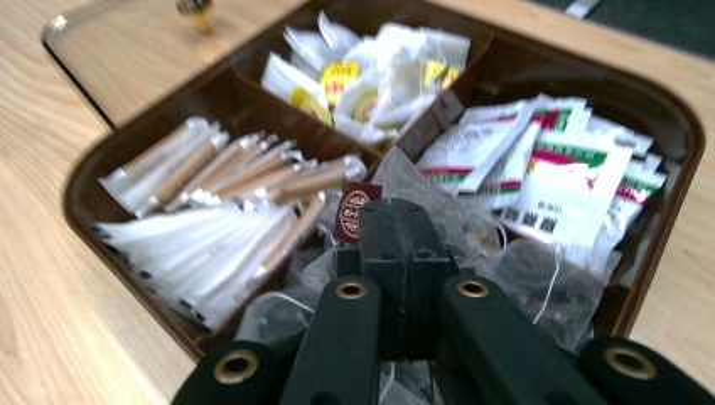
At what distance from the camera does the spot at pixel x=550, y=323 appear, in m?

roughly 0.151 m

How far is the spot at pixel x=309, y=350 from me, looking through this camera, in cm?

roughly 5.6 cm

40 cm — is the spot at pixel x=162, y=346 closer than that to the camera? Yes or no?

yes

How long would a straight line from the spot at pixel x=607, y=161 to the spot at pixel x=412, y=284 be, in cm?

roughly 16.1 cm

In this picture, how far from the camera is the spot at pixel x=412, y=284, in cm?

roughly 8.1 cm

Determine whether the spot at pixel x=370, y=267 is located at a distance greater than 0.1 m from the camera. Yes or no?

no

